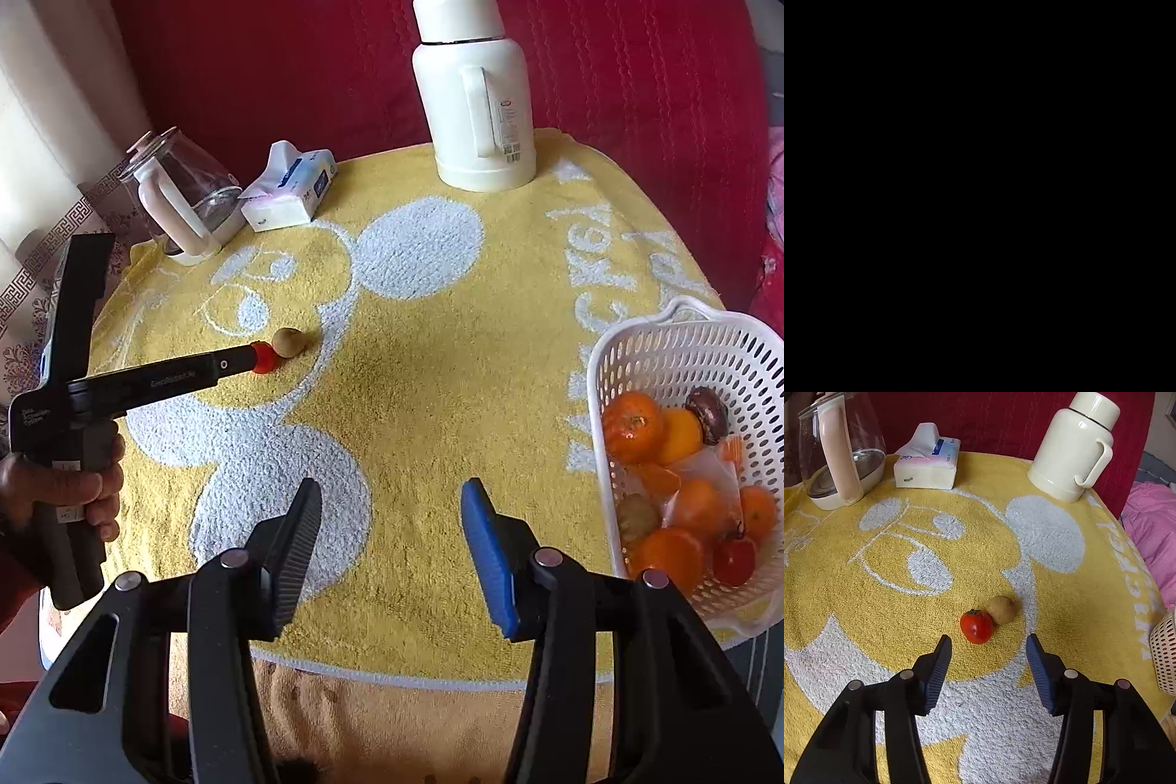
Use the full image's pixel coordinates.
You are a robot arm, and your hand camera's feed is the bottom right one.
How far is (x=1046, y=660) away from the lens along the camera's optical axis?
88 millimetres

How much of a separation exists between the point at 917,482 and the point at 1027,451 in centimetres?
65.8

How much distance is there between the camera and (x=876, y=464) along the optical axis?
21.3 centimetres

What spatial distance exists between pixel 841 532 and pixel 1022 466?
371mm

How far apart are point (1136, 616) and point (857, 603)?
38.1 cm

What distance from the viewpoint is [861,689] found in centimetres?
6.4

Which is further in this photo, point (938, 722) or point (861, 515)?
point (861, 515)

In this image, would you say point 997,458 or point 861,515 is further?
point 997,458

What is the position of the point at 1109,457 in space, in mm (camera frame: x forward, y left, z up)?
(184, -201, 209)

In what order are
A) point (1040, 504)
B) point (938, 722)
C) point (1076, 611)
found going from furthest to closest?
point (1040, 504) > point (1076, 611) > point (938, 722)

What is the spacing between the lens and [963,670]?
14.9cm

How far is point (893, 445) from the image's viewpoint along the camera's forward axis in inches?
20.53

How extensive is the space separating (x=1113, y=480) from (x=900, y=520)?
3.728ft

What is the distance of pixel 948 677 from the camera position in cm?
14.4

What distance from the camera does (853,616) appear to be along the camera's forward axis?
0.149 m

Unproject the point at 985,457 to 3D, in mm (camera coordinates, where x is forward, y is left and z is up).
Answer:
(323, -8, 276)

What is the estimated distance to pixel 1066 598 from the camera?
20.4 centimetres
